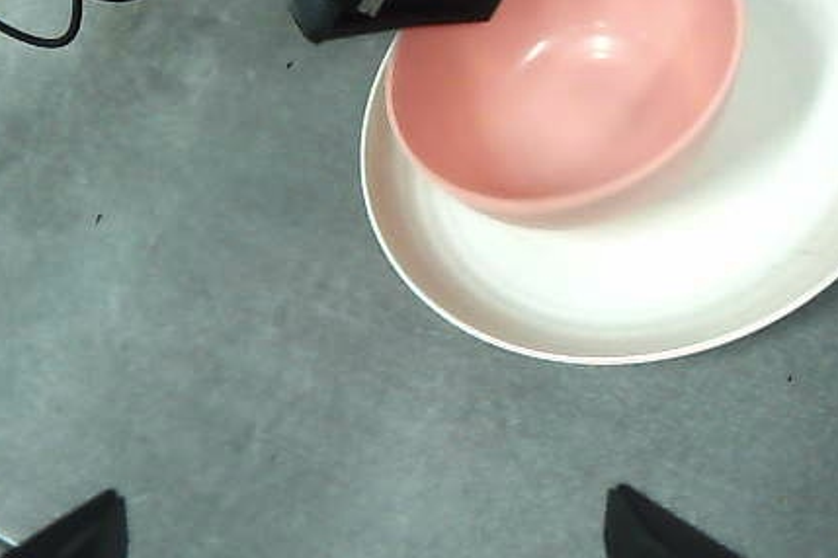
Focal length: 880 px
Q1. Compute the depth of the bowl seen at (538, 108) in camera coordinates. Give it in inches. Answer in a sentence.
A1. The distance from the camera to the bowl seen at (538, 108) is 14.4 inches.

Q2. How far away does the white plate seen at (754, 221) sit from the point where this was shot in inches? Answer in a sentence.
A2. Looking through the camera, the white plate seen at (754, 221) is about 12.2 inches away.

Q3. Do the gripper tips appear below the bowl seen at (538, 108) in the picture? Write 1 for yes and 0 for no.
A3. 1.

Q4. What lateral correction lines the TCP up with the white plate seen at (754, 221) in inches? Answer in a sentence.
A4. The sideways correction needed to align the end effector with the white plate seen at (754, 221) is 5.4 inches right.

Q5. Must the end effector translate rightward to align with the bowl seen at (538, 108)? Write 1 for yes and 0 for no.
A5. 1

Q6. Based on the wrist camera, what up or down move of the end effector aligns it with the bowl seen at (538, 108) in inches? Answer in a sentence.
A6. To bring the jaws onto the bowl seen at (538, 108) vertically in the wrist view, the gripper should travel 0.6 inches up.

